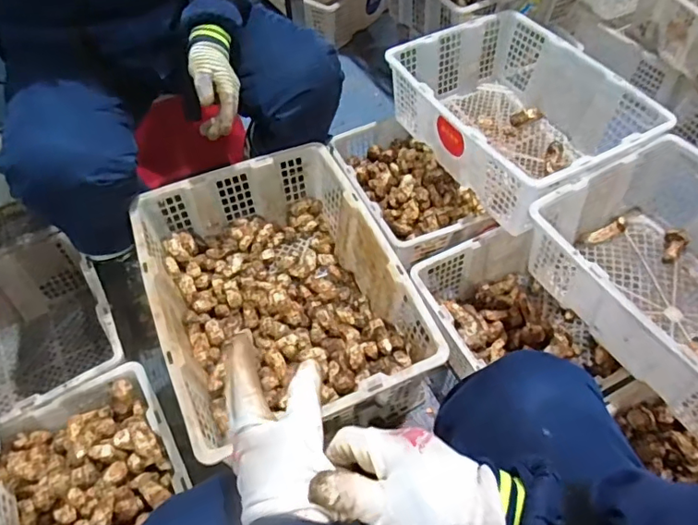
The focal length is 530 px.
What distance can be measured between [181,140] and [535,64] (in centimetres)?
85.5

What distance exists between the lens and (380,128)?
1316 millimetres

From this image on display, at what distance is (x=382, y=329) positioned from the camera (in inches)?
32.58

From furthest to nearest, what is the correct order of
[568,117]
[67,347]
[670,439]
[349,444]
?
[568,117], [67,347], [670,439], [349,444]

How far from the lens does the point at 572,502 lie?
1.148 ft

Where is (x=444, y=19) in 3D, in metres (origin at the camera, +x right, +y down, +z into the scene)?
(0.227, -0.575, 1.269)

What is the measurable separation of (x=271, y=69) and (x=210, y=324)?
418mm

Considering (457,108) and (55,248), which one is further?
(457,108)

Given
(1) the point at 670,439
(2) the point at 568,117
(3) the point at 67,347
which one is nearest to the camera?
(1) the point at 670,439

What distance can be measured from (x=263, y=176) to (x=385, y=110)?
700mm

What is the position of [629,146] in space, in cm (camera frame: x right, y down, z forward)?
(49.2, -20.4, 93.9)

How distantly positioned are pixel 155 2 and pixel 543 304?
92.1cm

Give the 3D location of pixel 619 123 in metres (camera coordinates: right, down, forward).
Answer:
(0.537, -0.277, 1.064)

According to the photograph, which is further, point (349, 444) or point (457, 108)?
point (457, 108)

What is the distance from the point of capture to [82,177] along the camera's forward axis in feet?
2.490

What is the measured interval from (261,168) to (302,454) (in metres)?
0.642

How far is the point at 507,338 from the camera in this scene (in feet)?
3.471

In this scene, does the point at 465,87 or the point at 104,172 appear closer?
the point at 104,172

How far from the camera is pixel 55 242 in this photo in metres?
1.082

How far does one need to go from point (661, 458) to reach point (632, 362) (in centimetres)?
16.4

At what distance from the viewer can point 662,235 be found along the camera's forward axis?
3.370 ft

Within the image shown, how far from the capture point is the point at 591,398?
21.16 inches

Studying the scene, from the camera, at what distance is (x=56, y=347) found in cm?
107.1
